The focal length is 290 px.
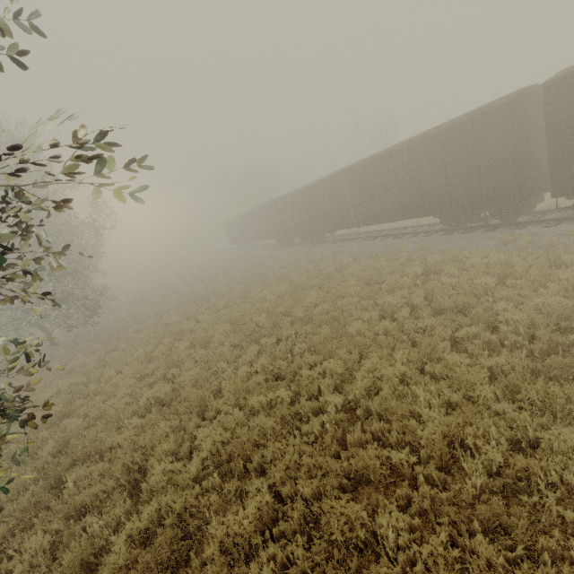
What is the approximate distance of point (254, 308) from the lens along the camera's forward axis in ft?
46.2

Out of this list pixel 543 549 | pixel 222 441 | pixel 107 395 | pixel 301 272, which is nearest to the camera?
pixel 543 549

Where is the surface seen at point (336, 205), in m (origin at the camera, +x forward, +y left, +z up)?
(19.72, -3.42, 5.58)

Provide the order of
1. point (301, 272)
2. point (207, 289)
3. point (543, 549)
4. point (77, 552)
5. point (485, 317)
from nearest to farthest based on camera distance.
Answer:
point (543, 549) → point (77, 552) → point (485, 317) → point (301, 272) → point (207, 289)

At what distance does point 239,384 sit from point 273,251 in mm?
24824

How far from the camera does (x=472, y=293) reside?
8.99 m

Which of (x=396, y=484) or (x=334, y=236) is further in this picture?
(x=334, y=236)

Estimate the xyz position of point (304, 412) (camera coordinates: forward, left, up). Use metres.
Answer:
(6.30, -0.38, -2.75)

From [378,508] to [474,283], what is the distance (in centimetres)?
796

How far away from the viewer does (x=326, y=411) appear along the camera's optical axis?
6082mm

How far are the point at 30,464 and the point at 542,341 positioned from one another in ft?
38.7

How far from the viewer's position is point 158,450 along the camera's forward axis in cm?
589

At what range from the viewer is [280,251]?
29031 millimetres

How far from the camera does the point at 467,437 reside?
4.39m

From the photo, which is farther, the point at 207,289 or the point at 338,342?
the point at 207,289

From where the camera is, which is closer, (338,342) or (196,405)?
(196,405)

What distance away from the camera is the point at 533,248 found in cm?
1004

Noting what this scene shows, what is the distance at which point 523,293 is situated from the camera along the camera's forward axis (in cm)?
771

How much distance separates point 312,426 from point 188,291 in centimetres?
2003

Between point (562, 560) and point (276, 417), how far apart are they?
4.17m

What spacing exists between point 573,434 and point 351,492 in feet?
10.4

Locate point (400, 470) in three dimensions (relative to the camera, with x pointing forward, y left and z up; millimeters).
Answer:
(4598, -1818, -2938)

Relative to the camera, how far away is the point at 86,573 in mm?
4309
